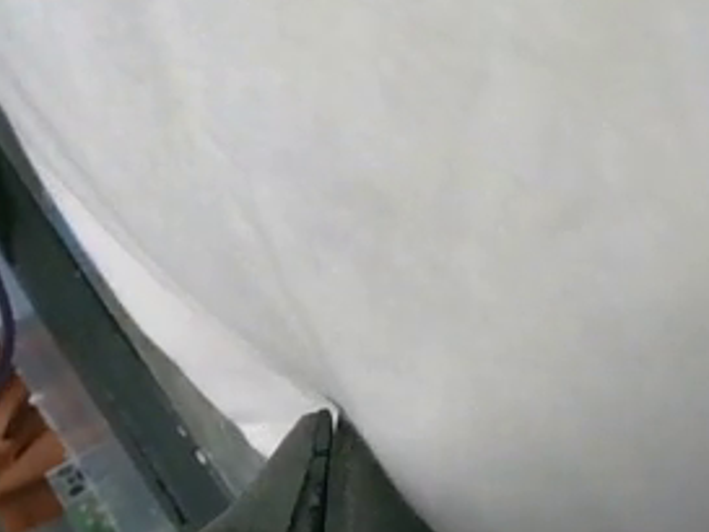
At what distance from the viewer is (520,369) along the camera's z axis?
88mm

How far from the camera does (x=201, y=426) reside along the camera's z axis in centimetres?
30.3

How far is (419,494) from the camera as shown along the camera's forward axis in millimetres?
114

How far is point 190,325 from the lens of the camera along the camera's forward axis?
0.191 metres

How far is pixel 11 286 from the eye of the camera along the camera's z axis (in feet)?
1.826

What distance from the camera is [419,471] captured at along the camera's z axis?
11.1 centimetres

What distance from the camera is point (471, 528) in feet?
0.356

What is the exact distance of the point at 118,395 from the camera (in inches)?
15.40
